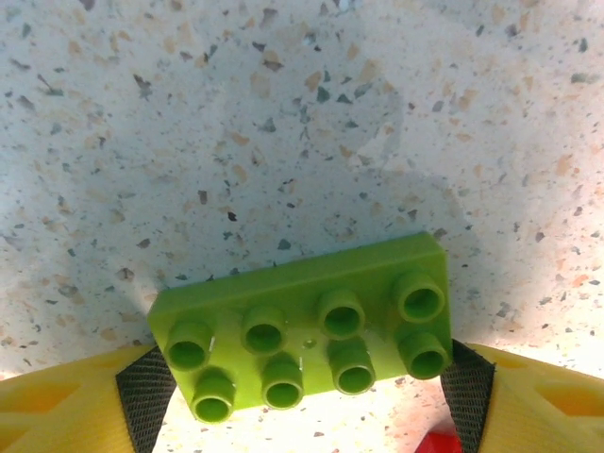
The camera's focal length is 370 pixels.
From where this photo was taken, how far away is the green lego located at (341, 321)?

Close to 3.1 inches.

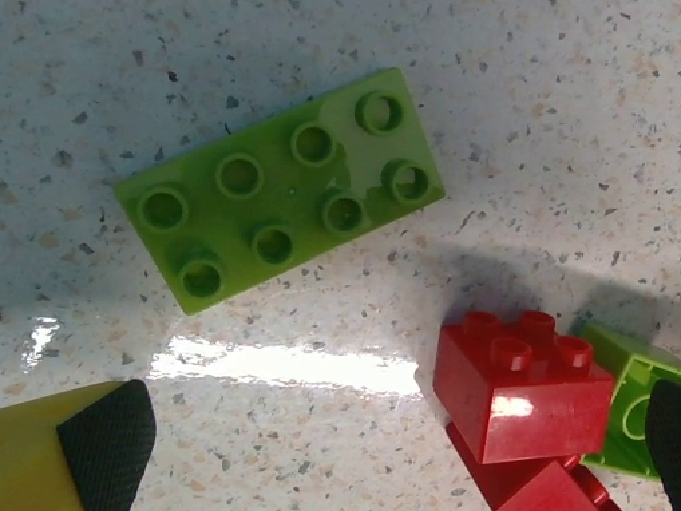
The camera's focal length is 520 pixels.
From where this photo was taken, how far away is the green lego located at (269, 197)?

Close to 4.3 inches.

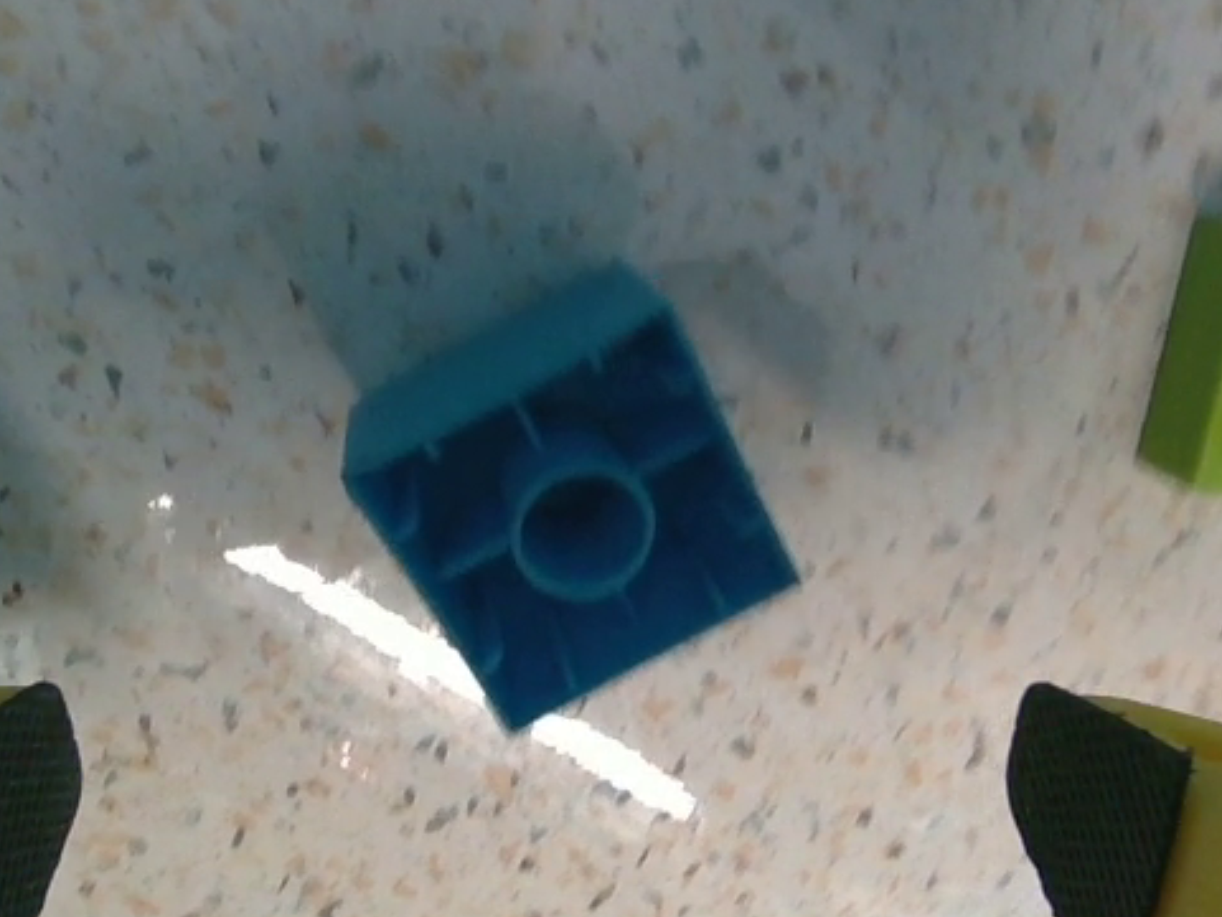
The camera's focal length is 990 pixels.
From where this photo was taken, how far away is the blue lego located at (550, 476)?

Close to 3.4 inches.

